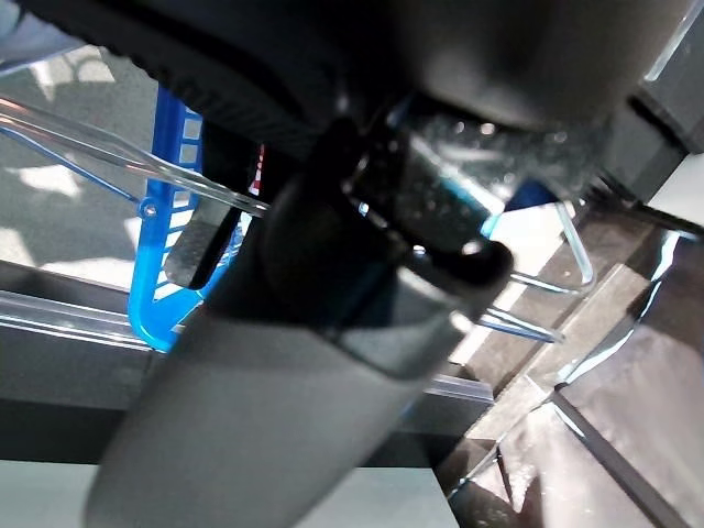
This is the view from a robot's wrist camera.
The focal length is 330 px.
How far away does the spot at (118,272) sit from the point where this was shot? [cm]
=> roughly 56.2 centimeters
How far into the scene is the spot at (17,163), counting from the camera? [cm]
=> roughly 44.8 centimeters
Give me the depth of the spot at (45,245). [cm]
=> roughly 51.2 centimeters
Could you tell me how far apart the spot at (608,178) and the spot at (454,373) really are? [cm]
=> roughly 58.6 centimeters
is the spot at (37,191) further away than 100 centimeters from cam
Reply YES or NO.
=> NO
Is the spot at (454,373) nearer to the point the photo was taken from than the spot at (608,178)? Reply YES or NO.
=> NO
